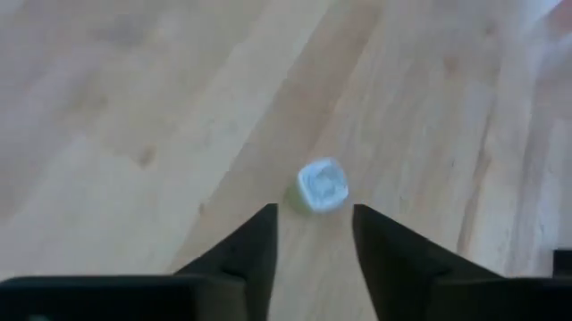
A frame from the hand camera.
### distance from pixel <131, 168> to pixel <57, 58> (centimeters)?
approximately 9.4cm

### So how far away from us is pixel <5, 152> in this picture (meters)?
approximately 0.171m

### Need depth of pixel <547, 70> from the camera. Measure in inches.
approximately 12.6in

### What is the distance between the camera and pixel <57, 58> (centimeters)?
approximately 19.5cm

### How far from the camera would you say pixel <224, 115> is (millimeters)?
approximately 212mm

